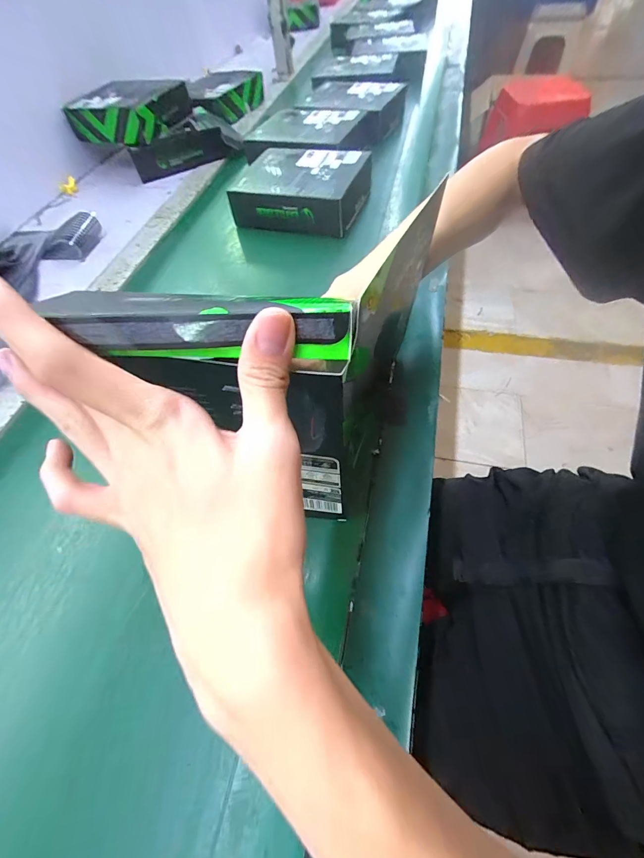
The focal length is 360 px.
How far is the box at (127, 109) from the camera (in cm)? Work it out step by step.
Edges: (62, 112), (191, 109)
Real size: about 23.8 cm
Size in pixels = sqrt((191 - 62)^2 + (112 - 109)^2) = 129 px
Distance = focal length * real size / size in pixels = 360 * 23.8 / 129 = 66.4 cm
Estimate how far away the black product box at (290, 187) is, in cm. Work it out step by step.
Edges: (227, 190), (369, 196)
Real size: about 22.3 cm
Size in pixels = sqrt((369 - 227)^2 + (196 - 190)^2) = 142 px
Distance = focal length * real size / size in pixels = 360 * 22.3 / 142 = 56.5 cm
